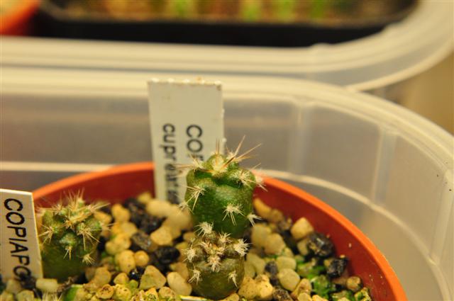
Q1. From the camera's point of view, is the white pumice gravel located at 152,278 more than 20 centimetres away?
A1. Nope.

Q2. The white plastic label located at 182,129 — depth?
A2. Depth: 15.1 centimetres.

Q3. Who's closer to the camera, pixel 209,246 or pixel 393,229?
A3. Pixel 209,246.

Q4. Looking at this photo, what's the depth of pixel 134,241?
A4. Pixel 134,241 sits about 14.8 centimetres away.

Q5. How far is the spiny cactus crown located at 221,192 from me, looking through this camera?
A5. It's roughly 13.3 centimetres from the lens.

